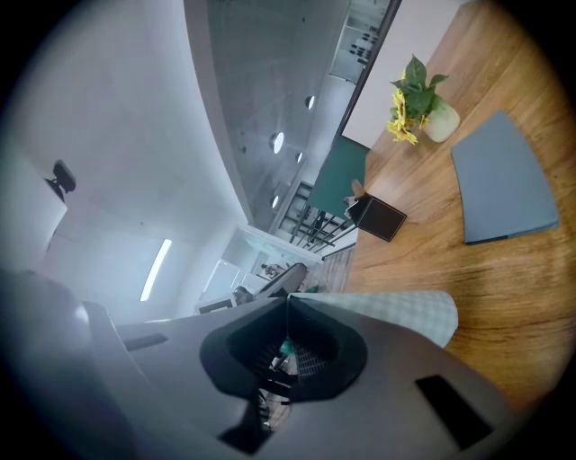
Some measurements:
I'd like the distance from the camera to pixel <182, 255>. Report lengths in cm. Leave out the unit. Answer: 256.0
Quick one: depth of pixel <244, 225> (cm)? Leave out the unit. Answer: 314.1
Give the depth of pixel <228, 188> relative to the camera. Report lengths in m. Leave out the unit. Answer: 2.007
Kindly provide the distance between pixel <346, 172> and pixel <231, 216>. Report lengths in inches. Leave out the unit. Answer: 114.2
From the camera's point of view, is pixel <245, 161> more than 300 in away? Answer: No
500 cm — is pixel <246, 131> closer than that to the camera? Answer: Yes
